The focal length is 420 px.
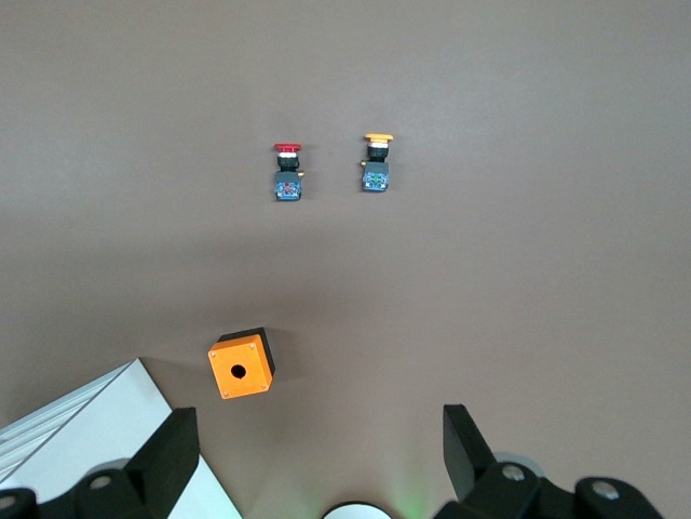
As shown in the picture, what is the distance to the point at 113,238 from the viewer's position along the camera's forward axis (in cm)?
62.8

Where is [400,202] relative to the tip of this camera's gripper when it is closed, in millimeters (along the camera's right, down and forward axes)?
(87, -145, 450)

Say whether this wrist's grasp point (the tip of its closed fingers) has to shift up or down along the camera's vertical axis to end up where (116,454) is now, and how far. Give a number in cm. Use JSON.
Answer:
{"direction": "down", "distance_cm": 18.7}

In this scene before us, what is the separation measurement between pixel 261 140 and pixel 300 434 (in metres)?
0.475

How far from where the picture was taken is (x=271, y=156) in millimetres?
602

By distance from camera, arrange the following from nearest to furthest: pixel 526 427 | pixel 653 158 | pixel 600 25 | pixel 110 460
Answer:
1. pixel 110 460
2. pixel 600 25
3. pixel 653 158
4. pixel 526 427

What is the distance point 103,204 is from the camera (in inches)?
24.32

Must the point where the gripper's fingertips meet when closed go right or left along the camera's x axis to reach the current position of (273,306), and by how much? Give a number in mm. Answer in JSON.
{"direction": "left", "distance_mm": 104}

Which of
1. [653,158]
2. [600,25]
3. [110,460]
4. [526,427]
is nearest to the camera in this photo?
[110,460]

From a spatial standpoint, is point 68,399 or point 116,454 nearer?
point 116,454

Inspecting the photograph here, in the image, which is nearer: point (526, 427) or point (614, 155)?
point (614, 155)

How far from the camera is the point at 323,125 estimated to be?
0.592m

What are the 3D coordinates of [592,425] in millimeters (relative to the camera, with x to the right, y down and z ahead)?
(407, 274, 690)

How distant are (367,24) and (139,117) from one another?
34.4 centimetres

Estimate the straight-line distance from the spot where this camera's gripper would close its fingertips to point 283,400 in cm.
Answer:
55.5

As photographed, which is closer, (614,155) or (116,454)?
(116,454)

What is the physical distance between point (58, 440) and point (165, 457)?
45.5cm

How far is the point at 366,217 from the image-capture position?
0.619 m

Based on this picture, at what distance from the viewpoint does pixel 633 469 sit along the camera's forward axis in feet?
2.319

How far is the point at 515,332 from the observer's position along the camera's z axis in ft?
2.151

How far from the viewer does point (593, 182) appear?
0.605 m

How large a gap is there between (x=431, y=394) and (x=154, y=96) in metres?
0.613

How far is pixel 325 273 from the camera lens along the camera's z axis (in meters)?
0.638

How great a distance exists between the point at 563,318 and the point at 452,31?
453 mm

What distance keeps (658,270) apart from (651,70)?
0.948 ft

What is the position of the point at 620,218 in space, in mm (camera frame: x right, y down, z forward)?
(405, -63, 616)

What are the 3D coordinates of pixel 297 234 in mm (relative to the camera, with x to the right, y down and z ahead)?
(-75, -41, 626)
